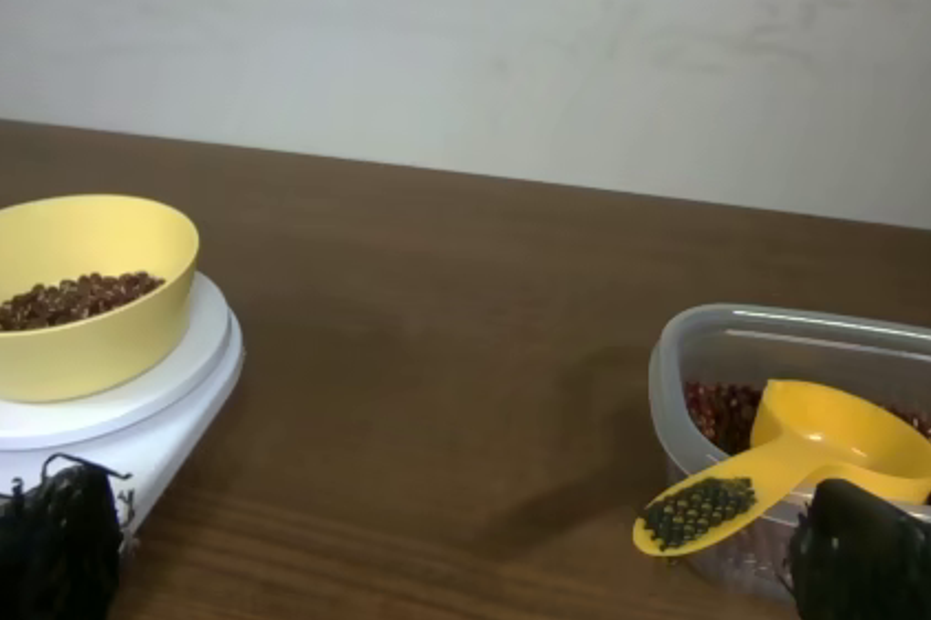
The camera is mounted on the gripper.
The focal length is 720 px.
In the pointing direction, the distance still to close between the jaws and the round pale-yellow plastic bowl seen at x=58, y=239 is 10.3 inches.
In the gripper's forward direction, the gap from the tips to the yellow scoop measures 6.4 inches.
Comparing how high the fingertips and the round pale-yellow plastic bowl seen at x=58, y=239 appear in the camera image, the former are lower.
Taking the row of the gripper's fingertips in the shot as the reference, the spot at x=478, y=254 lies above it.
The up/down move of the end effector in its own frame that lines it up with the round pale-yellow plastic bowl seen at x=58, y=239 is 3.0 inches down.
